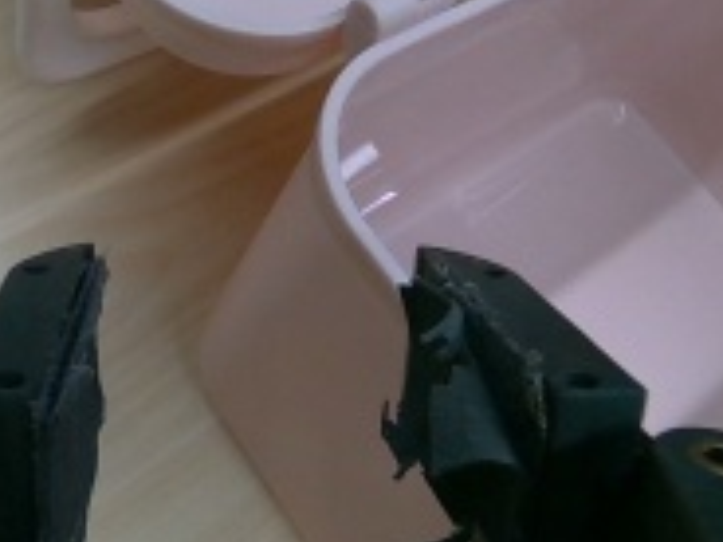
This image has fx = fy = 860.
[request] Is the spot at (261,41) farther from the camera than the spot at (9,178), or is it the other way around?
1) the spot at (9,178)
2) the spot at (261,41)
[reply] 1
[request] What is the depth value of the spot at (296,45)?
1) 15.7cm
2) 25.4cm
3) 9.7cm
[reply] 1
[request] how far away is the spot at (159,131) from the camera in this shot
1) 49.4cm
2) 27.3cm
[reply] 2
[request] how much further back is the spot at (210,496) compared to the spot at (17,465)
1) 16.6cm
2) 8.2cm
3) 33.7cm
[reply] 1
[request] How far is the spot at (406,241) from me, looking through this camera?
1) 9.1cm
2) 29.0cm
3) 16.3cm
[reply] 2
